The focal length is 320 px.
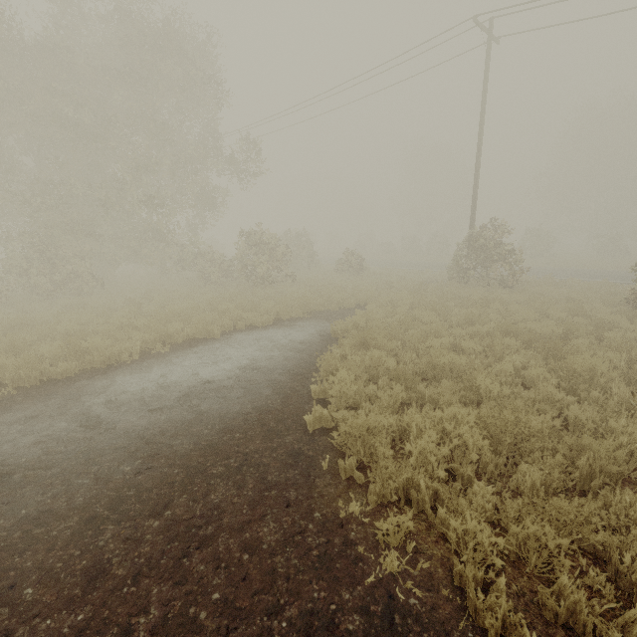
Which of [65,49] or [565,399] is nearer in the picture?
[565,399]

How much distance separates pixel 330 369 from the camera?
7.07m

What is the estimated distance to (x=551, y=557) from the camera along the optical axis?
125 inches

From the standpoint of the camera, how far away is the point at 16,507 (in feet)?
12.8

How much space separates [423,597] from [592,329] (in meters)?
9.23

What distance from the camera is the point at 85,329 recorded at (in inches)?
397

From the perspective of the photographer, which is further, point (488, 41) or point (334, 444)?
point (488, 41)

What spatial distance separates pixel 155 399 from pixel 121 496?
2.66m

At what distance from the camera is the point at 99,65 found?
15.8 m

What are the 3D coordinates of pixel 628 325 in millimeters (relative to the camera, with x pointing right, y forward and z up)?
(8966, 9211, -216)

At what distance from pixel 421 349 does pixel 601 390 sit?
3559 mm

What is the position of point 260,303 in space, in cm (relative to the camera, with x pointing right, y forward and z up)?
(-255, 1395, 68)

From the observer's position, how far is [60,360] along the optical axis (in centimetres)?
805

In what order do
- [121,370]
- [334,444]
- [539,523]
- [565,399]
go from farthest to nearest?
[121,370], [565,399], [334,444], [539,523]

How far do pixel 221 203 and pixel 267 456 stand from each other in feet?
67.2

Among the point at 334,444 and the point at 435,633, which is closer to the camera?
the point at 435,633

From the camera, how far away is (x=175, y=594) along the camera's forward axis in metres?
2.91

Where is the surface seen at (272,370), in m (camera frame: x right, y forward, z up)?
(-1.13, 7.75, -1.27)

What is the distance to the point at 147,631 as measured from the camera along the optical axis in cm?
264

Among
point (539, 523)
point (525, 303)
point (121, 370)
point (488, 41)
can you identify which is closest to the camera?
point (539, 523)

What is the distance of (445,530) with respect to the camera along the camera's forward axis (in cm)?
317

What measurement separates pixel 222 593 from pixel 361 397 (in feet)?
11.7

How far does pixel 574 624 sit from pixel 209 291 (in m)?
15.0
